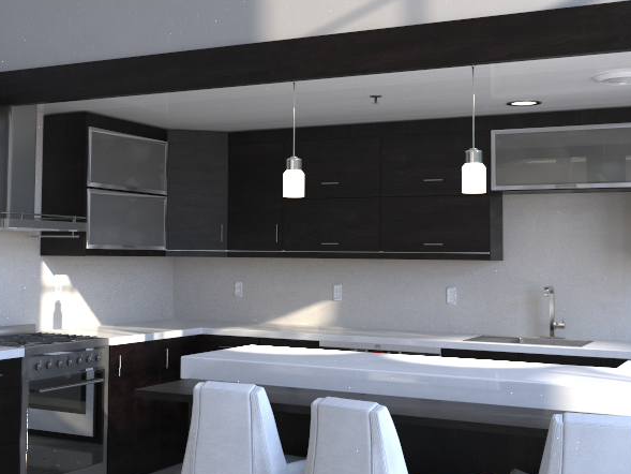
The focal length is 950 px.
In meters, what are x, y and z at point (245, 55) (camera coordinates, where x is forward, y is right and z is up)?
(4.50, -0.33, 0.87)

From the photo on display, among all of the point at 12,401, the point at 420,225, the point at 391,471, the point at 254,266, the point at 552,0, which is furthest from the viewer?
the point at 254,266

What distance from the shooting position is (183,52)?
183 inches

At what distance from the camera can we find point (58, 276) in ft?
20.2

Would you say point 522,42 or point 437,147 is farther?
point 437,147

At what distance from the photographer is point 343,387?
367 centimetres

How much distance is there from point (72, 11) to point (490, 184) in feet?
9.11

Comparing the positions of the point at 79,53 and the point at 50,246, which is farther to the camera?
the point at 50,246

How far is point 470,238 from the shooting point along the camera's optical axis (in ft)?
20.0

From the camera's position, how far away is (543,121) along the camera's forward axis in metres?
5.94

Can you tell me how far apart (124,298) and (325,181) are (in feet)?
5.55

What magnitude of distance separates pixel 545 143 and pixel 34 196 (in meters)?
3.11

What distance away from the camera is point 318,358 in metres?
3.98

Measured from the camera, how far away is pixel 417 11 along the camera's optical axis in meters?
4.18

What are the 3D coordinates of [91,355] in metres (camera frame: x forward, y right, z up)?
(5.37, -1.28, -0.68)

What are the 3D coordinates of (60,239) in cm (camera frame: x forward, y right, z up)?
(591, -161, -2)

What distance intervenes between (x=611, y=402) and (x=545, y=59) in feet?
5.76

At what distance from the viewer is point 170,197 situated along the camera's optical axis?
670 centimetres

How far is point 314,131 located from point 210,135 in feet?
2.58

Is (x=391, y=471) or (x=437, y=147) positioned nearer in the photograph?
(x=391, y=471)

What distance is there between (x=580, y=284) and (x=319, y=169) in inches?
72.2

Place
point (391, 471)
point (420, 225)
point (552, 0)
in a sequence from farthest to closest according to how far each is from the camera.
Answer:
point (420, 225), point (552, 0), point (391, 471)

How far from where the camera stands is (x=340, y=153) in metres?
6.49
